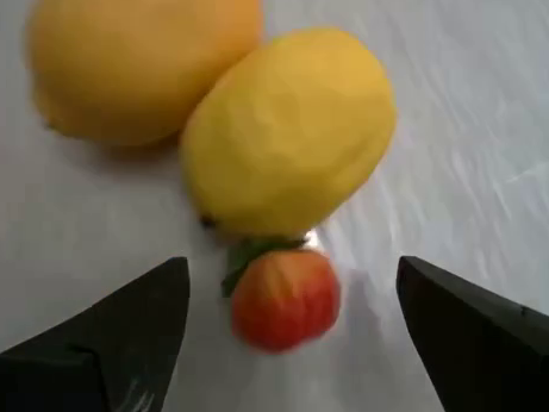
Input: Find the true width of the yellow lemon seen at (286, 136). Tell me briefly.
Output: The width across the yellow lemon seen at (286, 136) works out to 2.4 in.
